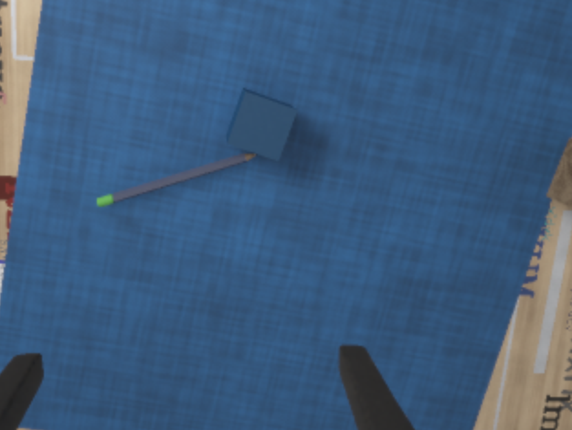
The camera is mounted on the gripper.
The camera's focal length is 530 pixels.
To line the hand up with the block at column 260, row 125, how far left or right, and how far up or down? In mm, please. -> right by 31 mm; up by 6 mm
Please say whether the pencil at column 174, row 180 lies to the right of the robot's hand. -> no
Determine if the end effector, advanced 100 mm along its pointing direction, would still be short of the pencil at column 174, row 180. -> yes
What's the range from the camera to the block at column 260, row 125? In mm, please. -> 379 mm
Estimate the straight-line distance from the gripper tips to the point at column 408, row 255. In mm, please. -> 360 mm
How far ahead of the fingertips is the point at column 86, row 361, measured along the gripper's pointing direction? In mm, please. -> 292 mm
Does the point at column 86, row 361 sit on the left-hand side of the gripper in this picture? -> yes
